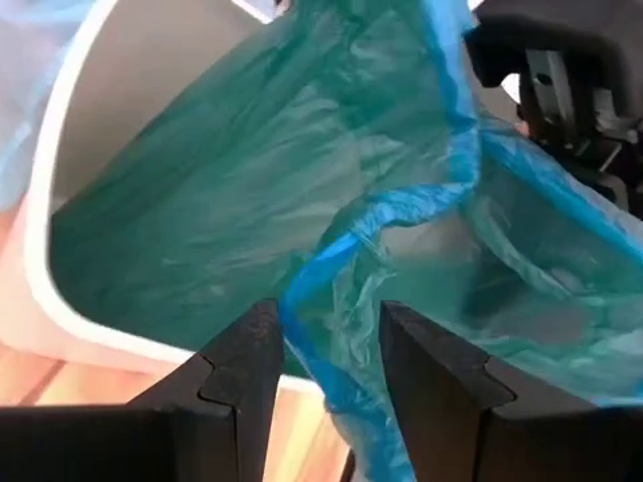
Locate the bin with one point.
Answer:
[261,201]

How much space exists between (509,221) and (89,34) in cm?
18.9

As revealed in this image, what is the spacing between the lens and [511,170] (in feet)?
0.645

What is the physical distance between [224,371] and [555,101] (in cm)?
17.2

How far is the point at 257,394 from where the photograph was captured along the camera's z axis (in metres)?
0.075

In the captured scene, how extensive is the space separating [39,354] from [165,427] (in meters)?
0.395

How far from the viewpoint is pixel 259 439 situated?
0.260 feet

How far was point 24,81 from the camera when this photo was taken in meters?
0.284

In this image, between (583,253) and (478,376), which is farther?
(583,253)

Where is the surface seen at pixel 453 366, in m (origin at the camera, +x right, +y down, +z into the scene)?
(0.021, 0.020, 0.071)

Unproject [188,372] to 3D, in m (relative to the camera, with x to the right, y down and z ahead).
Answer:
(-0.021, 0.020, 0.065)

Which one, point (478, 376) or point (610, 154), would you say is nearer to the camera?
point (478, 376)

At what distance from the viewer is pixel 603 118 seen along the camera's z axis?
0.575 ft

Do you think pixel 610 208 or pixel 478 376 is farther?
pixel 610 208

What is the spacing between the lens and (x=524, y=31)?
161 millimetres

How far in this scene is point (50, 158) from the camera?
14.3 cm

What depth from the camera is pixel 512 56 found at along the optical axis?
0.581ft

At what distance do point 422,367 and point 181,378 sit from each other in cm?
4.2
